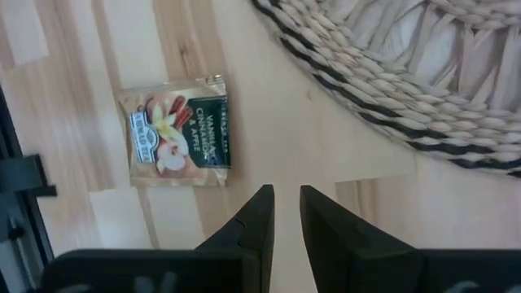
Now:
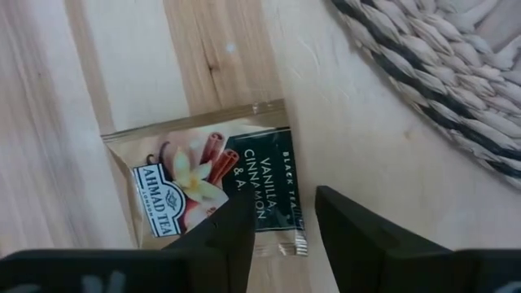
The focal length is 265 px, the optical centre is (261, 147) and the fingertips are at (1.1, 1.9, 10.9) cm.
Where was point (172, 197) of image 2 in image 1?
[151, 135]
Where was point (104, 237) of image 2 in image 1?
[112, 165]
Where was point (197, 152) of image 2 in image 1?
[168, 107]
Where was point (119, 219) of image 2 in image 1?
[122, 152]
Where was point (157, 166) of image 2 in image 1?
[143, 113]
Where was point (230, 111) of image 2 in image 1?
[192, 81]
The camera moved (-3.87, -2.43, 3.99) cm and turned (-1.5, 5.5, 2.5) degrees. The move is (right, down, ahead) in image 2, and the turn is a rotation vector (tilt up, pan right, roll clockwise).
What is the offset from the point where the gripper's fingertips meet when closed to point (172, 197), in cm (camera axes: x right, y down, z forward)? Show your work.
Same point in image 1: (151, 135)
Lens distortion: small
With the camera's turn undone = (151, 135) rotated by (1.5, -5.5, -2.5) degrees = (119, 133)
Parallax in y = 133 - 197 = -64 px
Pixels from centre = 133 - 147 = -14 px
Depth = (focal length * move down - pixels from centre * move ahead) / parallax = (265 * (-2.43) - (-14) * 3.99) / (-64) = (-643.95 - (-55.86)) / (-64) = -588.09 / (-64) = 9.2 cm
Right of the camera = (x - centre x) * depth / focal length = (172 - 261) * 9.2 / 265 = -3.1 cm
Down from the camera = (y - centre y) * depth / focal length = (197 - 147) * 9.2 / 265 = 1.7 cm
From the fingertips = (right, down, depth) - fingertips = (-3.1, 1.7, 9.2) - (1.1, 1.9, 10.9) = (-4.2, -0.2, -1.7) cm
Would closing now pinch that exact spot? maybe
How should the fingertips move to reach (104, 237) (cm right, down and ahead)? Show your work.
Same point in image 1: (112, 165)
Lens distortion: small
With the camera's turn undone = (112, 165) rotated by (1.5, -5.5, -2.5) degrees = (78, 166)
Parallax in y = 166 - 237 = -71 px
Pixels from centre = 166 - 147 = 19 px
Depth = (focal length * move down - pixels from centre * move ahead) / parallax = (265 * (-2.43) - 19 * 3.99) / (-71) = (-643.95 - 75.81) / (-71) = -719.76 / (-71) = 10.1 cm
Right of the camera = (x - centre x) * depth / focal length = (104 - 261) * 10.1 / 265 = -6.0 cm
Down from the camera = (y - centre y) * depth / focal length = (237 - 147) * 10.1 / 265 = 3.4 cm
From the fingertips = (right, down, depth) - fingertips = (-6.0, 3.4, 10.1) - (1.1, 1.9, 10.9) = (-7.1, 1.5, -0.8) cm
Would closing now pinch that exact spot? no
